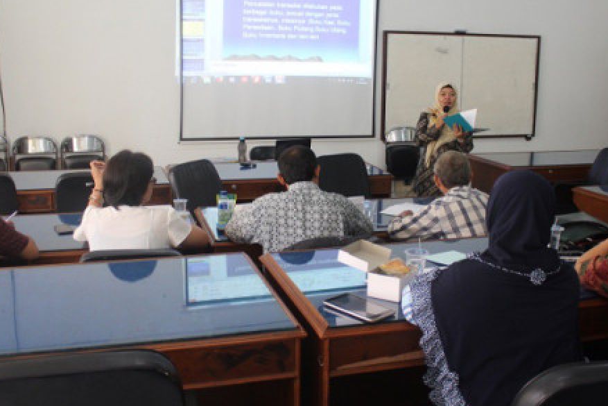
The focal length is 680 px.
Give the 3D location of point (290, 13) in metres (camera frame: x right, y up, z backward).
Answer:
(-0.13, 1.92, -6.86)

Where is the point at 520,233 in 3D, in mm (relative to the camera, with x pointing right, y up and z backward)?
(553, -77, -1733)

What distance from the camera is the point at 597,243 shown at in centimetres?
292

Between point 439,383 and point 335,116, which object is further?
point 335,116

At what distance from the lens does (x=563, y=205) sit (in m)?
5.58

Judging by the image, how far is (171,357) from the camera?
5.88 feet

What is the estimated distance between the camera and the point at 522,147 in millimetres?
8001

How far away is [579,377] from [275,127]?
5.91 m

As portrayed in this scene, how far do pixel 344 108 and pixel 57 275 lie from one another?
207 inches

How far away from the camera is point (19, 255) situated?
9.28 feet

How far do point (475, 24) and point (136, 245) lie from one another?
579cm

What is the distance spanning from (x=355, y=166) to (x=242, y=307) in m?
2.83

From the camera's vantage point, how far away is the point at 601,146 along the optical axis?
8.36 metres

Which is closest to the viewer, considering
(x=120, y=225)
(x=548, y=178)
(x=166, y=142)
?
(x=120, y=225)

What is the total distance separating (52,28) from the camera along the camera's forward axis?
6.26 m

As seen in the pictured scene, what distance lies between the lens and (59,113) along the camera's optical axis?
6.41 meters

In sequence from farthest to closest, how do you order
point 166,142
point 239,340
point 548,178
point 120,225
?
point 166,142 → point 548,178 → point 120,225 → point 239,340

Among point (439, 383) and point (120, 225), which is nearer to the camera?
point (439, 383)

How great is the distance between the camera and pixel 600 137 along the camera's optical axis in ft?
27.4

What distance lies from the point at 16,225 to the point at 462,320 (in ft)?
8.29

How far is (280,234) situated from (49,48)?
4227mm

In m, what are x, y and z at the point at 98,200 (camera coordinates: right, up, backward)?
(-0.95, 0.01, -3.17)

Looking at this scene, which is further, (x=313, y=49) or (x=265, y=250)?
(x=313, y=49)
